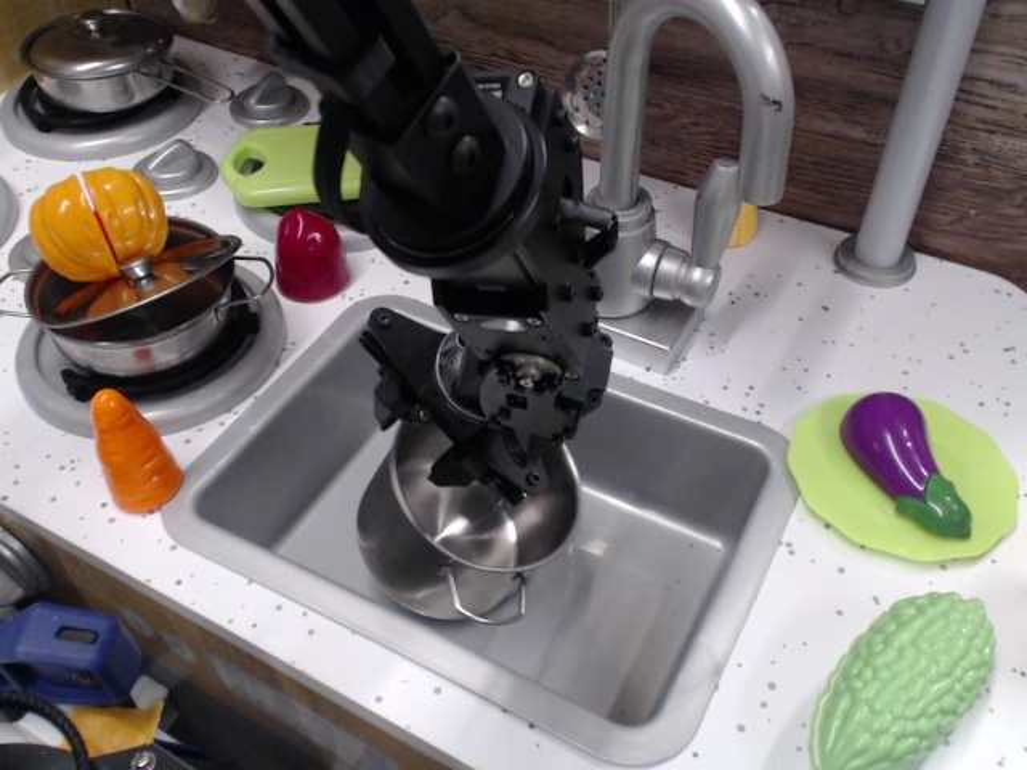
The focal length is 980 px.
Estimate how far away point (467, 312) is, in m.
0.276
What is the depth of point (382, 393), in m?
0.421
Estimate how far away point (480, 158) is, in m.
0.218
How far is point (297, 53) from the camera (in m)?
0.188
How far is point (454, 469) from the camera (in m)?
0.421
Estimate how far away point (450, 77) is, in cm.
20.3
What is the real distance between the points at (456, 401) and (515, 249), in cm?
13.5
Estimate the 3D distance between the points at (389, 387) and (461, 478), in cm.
5.1
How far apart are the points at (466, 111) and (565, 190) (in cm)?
6.3
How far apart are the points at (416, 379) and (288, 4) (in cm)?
24.4
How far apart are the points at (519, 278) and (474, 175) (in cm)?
4.4
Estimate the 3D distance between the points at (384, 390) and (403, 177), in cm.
22.0
